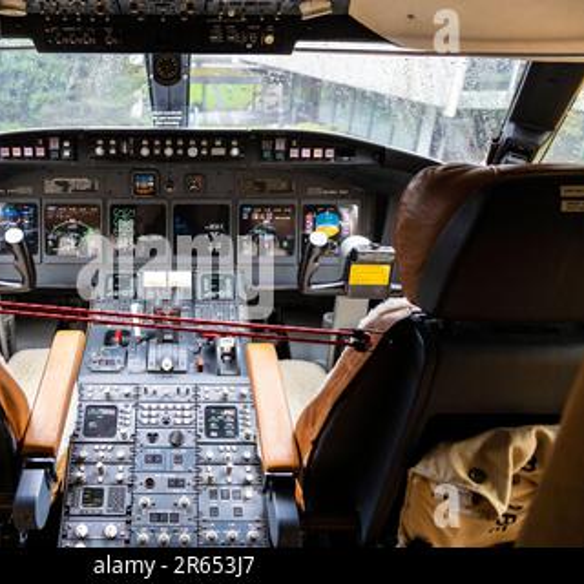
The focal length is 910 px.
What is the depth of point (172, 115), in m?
2.68
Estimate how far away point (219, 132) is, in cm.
260.6
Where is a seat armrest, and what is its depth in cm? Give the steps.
Pixel: (272, 411)
Endpoints: (258, 344), (283, 473)
Apparent size = √((283 - 258)² + (473 - 344)²) = 131 px
Physical size ≈ 28.3 cm
Distance from the camera = focal length × physical size / apparent size = 910 × 28.3 / 131 = 196.6 cm
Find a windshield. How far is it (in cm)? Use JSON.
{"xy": [216, 93], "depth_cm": 264.1}
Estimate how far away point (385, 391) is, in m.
1.65
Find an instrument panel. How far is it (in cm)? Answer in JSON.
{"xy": [168, 196], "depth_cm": 272.9}
